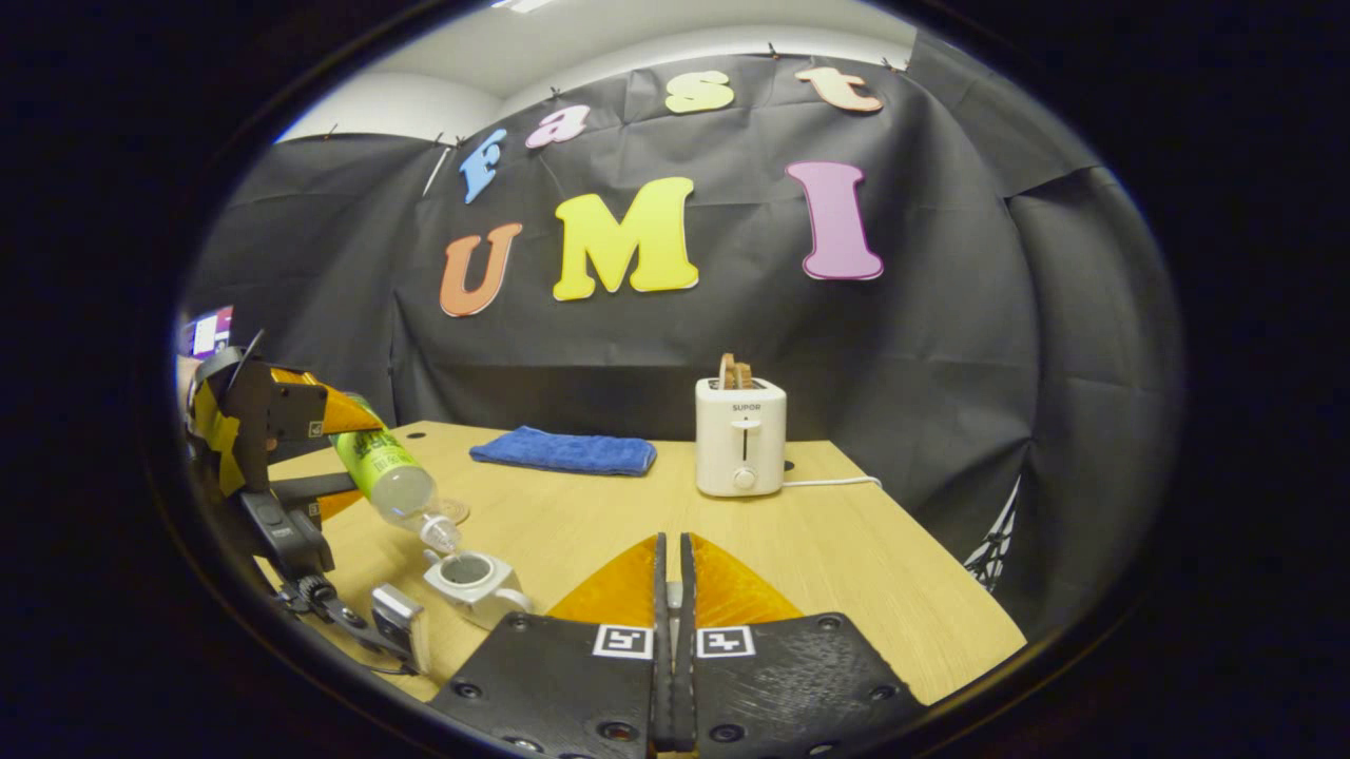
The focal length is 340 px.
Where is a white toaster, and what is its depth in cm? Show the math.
Pixel: (743, 414)
Endpoints: (697, 437), (785, 436)
Size in the image = √((785 − 697)² + (437 − 436)²) = 88 px
Physical size ≈ 11.8 cm
Distance = focal length × physical size ÷ size in the image = 340 × 11.8 ÷ 88 = 45.6 cm
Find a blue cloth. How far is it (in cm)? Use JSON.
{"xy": [587, 454], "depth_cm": 56.0}
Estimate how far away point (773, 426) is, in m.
0.418
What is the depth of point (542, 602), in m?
0.211
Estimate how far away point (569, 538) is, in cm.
33.1
